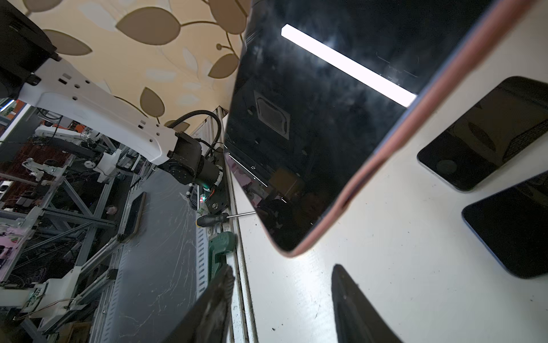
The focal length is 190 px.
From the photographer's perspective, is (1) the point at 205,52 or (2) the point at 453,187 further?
(1) the point at 205,52

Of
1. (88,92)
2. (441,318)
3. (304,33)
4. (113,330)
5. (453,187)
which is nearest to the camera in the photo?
(304,33)

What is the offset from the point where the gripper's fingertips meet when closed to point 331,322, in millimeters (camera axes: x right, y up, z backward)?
(66, -137, -154)

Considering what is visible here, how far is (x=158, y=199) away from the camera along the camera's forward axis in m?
0.67

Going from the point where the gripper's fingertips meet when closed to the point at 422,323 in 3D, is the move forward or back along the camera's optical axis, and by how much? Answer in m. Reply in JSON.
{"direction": "forward", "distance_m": 0.109}

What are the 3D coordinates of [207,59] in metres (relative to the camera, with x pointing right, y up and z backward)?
(-0.233, 0.317, -0.603)

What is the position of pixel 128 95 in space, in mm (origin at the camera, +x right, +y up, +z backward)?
(-484, 213, -607)

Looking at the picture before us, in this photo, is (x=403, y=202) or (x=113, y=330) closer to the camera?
(x=403, y=202)

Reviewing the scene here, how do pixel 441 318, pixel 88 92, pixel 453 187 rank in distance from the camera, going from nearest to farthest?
pixel 441 318
pixel 453 187
pixel 88 92

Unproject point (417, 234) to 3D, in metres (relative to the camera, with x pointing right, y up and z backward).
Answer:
(0.168, -0.078, -0.237)

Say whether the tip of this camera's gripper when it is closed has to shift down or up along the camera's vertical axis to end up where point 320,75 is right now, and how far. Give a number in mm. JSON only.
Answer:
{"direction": "up", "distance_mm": 78}

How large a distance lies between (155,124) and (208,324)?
0.40 m

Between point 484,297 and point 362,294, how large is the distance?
21.6cm

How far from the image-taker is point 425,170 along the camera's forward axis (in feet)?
0.86

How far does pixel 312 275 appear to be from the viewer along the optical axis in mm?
285

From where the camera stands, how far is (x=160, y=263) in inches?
20.04

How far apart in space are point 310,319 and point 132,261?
61.1cm

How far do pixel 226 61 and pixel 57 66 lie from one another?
1.380 feet

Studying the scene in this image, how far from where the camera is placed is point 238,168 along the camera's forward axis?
0.11 metres

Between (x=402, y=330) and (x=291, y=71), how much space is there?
0.903ft

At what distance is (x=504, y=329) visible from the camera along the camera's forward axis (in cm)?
17.4

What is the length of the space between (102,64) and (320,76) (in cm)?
74.3

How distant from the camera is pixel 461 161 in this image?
0.778ft

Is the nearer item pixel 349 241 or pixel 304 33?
pixel 304 33

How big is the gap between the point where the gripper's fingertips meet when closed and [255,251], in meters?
0.29

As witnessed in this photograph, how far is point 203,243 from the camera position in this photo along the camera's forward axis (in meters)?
0.44

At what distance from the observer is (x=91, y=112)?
297 mm
